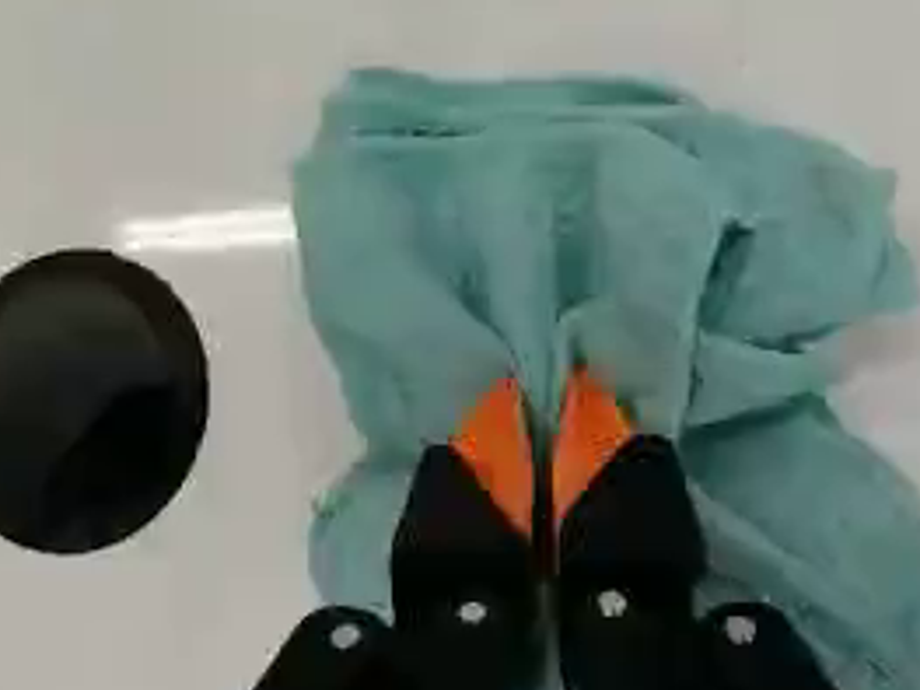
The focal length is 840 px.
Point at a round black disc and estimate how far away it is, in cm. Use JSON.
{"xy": [71, 397], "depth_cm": 23.0}
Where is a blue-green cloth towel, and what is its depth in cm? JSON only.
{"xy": [522, 229], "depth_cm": 18.3}
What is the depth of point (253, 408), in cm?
22.1
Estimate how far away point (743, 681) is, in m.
0.116
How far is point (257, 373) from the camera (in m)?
0.223
